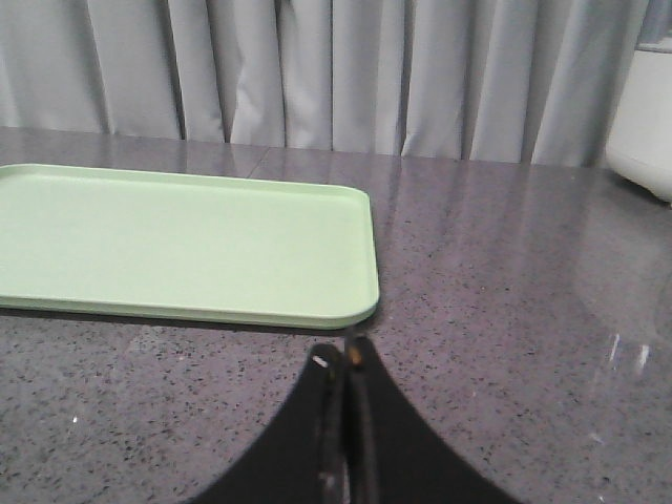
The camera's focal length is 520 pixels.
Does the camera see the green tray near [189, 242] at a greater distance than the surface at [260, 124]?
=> no
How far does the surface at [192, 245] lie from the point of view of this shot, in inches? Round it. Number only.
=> 16
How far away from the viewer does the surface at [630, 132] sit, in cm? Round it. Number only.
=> 61
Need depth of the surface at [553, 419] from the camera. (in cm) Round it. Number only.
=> 25
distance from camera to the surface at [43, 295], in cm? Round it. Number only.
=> 30
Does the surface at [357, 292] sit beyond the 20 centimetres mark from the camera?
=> yes
